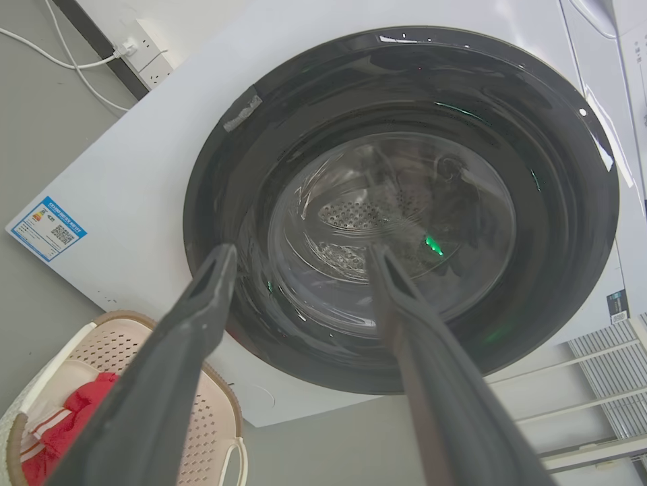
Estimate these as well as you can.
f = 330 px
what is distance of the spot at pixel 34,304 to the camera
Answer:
Around 47.8 cm
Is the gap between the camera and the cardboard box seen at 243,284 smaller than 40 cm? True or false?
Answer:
The camera can't see the cardboard box from here.
